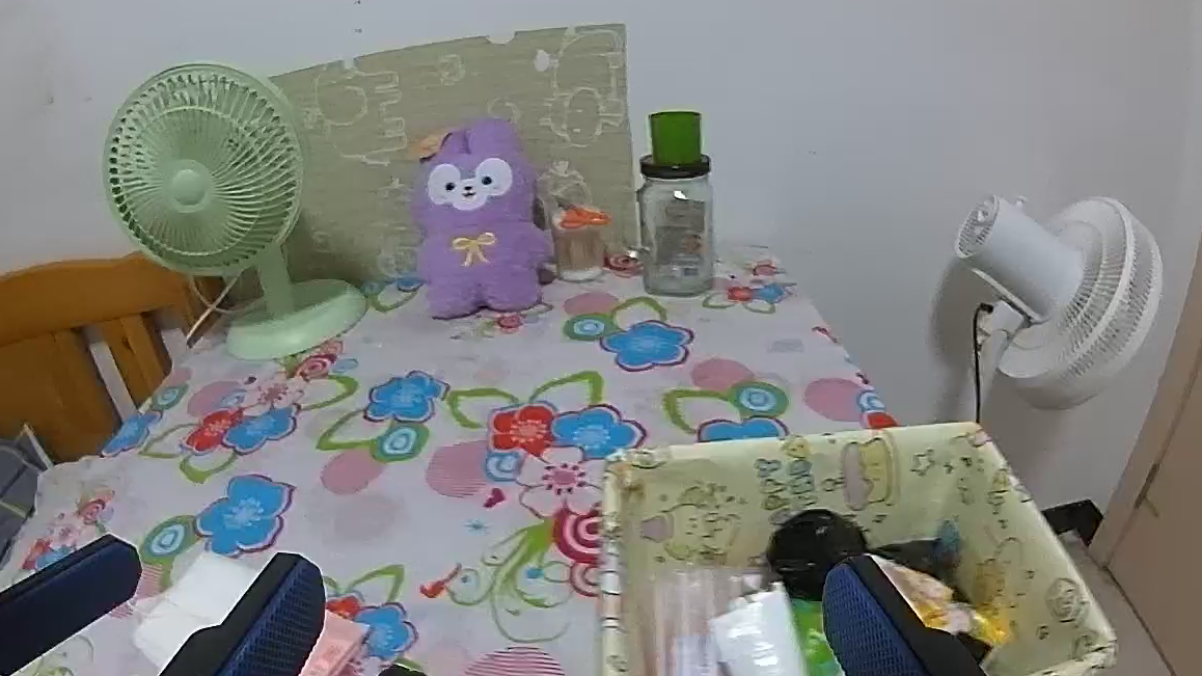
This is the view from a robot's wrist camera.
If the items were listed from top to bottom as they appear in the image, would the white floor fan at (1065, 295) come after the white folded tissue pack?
No.

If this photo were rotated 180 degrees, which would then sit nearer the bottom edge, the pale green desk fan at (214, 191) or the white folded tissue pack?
The pale green desk fan.

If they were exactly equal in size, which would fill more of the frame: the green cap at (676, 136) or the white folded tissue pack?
The white folded tissue pack.

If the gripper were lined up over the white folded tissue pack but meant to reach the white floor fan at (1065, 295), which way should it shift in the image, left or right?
Right.

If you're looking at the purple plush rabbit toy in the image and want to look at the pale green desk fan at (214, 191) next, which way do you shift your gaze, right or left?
Left.

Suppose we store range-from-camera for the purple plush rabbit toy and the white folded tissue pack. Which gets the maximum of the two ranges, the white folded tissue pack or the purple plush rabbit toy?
The purple plush rabbit toy.

